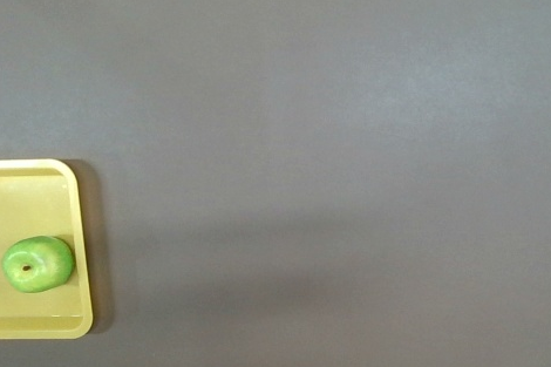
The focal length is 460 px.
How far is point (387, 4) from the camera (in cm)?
59.5
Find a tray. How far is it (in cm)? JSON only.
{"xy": [16, 319], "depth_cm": 69.7}
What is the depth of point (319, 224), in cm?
64.9
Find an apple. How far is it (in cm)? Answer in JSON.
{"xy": [39, 264], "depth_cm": 61.6}
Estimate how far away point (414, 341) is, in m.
0.669
